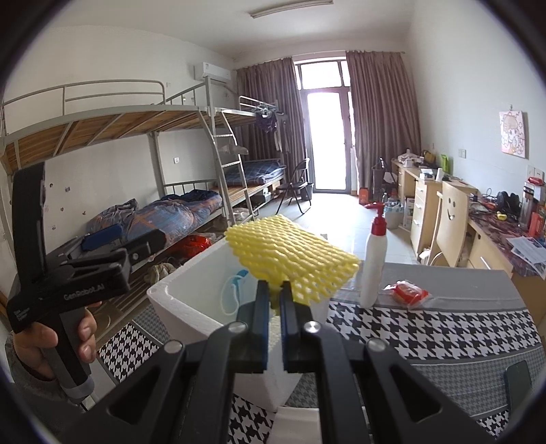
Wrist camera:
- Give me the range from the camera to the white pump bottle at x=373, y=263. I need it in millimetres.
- The camera is 323 mm from the white pump bottle at x=373, y=263.
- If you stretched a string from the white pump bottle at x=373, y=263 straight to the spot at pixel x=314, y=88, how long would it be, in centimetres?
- ~397.8 cm
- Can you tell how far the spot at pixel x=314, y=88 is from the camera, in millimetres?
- The depth is 3166 mm.
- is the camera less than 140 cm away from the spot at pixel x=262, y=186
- no
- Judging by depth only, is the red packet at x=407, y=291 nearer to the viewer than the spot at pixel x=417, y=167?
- yes
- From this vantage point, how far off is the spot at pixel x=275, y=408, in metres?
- The camera is 0.189 m from the spot at pixel x=275, y=408.
